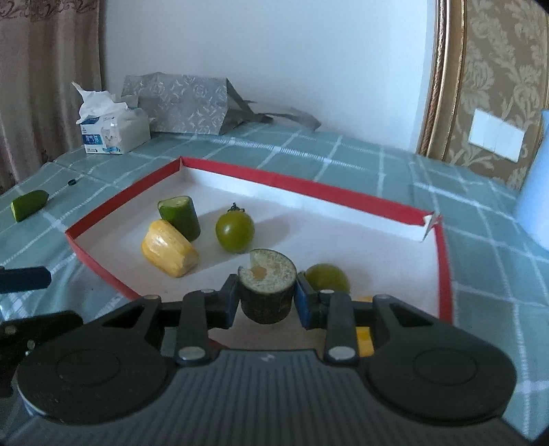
Query: I want to know how far point (x=240, y=150) is from the camera. Use cm. Return JSON.
Result: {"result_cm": 43.2}
Query: I want to know how far point (x=469, y=114) is from the camera. Use cm. Return JSON.
Result: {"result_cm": 43.2}
Query: I want to know how far point (x=458, y=222) is from the camera. Use cm. Return JSON.
Result: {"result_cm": 27.8}
